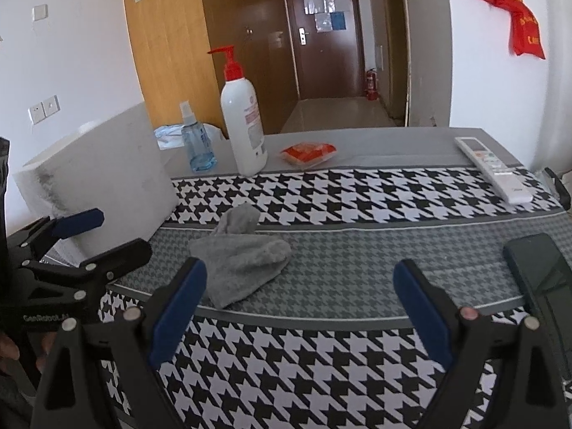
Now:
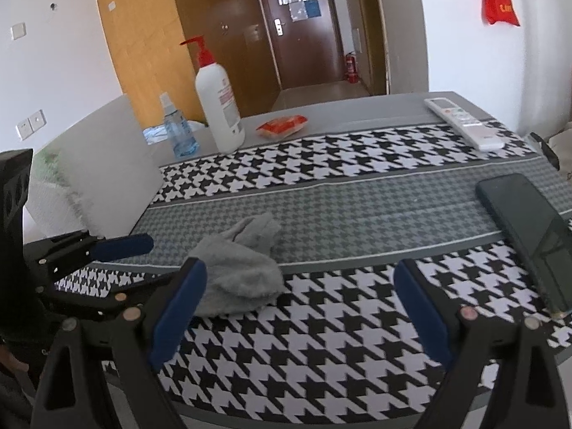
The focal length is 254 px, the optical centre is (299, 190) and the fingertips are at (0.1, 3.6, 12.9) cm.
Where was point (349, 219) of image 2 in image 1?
[378, 274]
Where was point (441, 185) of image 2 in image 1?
[471, 241]
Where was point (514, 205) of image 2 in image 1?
[538, 269]
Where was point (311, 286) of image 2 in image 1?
[336, 345]
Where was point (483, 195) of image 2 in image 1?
[510, 256]
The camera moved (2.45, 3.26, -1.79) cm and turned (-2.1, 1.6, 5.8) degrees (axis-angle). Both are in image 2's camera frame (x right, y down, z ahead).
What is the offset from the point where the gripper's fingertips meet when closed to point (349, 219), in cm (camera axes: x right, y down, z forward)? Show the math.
Match in image 1: (378, 274)
Lens distortion: too large to triangulate
Depth ≈ 23.1 cm
Right of the camera ≈ 4.7 cm
Down from the camera ≈ 2.7 cm
From the fingertips = (right, down, depth) - fingertips = (4.7, 2.7, 23.1) - (0.1, 3.6, 12.9) = (4.6, -0.9, 10.2) cm
If I closed now, would that point be between the fingertips? no
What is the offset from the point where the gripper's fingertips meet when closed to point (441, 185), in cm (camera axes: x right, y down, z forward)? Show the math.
Match in image 1: (471, 241)
Lens distortion: too large to triangulate
Depth ≈ 24.0 cm
Right of the camera ≈ 15.1 cm
Down from the camera ≈ -0.5 cm
From the fingertips = (right, down, depth) - fingertips = (15.1, -0.5, 24.0) - (0.1, 3.6, 12.9) = (15.0, -4.1, 11.1) cm
If I closed now, would that point be between the fingertips? no
